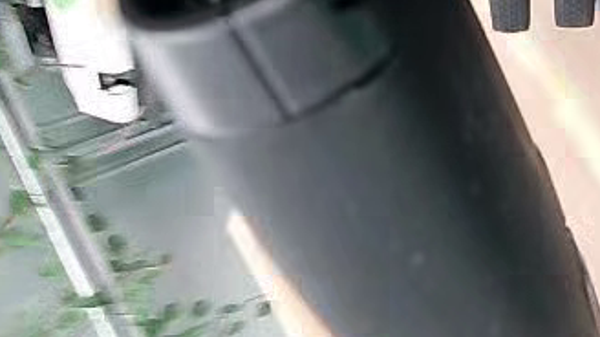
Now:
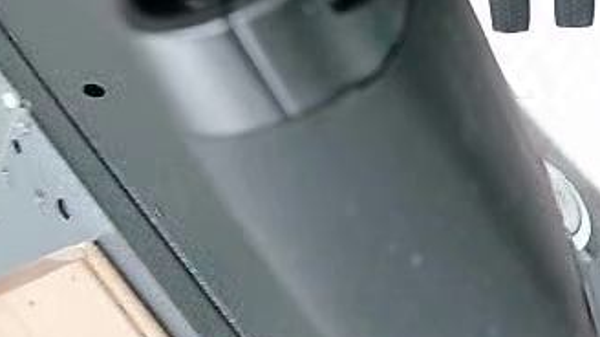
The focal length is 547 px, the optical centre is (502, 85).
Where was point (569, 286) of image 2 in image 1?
on the gripper
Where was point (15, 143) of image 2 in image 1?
out of view
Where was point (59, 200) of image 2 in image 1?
out of view
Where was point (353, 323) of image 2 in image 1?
on the gripper
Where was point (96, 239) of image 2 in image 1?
out of view
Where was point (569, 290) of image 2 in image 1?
on the gripper
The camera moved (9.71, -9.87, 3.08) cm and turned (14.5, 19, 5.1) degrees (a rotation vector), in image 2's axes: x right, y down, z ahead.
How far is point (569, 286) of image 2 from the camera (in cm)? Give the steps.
Match in image 1: it moves with the camera, so can't triangulate
Depth ≈ 8.9 cm
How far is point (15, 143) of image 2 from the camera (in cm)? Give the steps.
Match in image 1: out of view, so can't triangulate
Depth ≈ 30.1 cm
